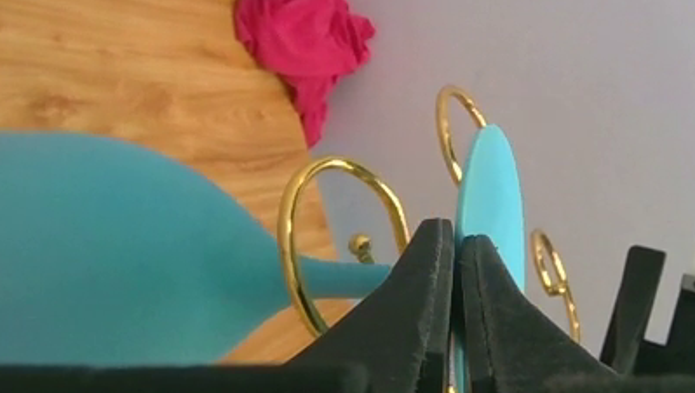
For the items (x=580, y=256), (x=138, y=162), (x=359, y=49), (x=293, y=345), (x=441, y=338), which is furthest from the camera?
(x=359, y=49)

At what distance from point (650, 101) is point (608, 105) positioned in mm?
46

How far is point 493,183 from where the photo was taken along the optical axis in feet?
0.552

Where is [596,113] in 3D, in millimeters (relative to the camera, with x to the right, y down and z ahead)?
(280, -92, 810)

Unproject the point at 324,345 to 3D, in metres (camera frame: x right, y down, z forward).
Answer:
(-0.002, 0.017, 0.089)

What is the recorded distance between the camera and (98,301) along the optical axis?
183 mm

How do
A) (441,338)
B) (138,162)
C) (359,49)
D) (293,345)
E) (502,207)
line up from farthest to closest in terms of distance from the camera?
(359,49) > (293,345) > (138,162) > (502,207) > (441,338)

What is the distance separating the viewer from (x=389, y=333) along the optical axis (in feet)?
0.297

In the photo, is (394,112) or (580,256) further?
(394,112)

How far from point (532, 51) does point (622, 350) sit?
0.495m

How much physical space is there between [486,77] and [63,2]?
460 millimetres

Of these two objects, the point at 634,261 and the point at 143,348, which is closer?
the point at 143,348

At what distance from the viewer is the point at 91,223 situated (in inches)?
7.42

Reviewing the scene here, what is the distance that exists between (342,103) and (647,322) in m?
0.583

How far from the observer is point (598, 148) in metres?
0.814

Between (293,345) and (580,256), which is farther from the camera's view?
(580,256)

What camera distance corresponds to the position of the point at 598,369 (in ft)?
0.245

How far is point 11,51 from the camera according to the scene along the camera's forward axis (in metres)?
0.543

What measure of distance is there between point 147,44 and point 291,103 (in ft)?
0.756

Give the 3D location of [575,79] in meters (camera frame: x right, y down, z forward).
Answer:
(0.258, -0.132, 0.816)

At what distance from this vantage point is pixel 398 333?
0.090 metres

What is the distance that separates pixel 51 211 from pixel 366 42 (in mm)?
755

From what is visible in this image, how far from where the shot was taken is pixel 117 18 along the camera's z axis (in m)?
0.649
